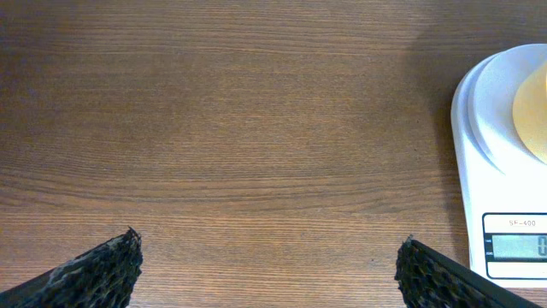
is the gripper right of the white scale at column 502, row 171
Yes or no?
no
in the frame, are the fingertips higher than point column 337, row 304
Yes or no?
Yes.
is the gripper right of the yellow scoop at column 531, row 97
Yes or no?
no
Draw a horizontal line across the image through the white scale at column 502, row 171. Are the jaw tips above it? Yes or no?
No.
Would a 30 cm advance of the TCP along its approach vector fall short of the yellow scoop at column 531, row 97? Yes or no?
no
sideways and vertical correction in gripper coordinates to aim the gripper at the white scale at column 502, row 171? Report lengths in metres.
Go 0.203 m right and 0.049 m down.
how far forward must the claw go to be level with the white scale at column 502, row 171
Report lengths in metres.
0.143 m from the fingertips.
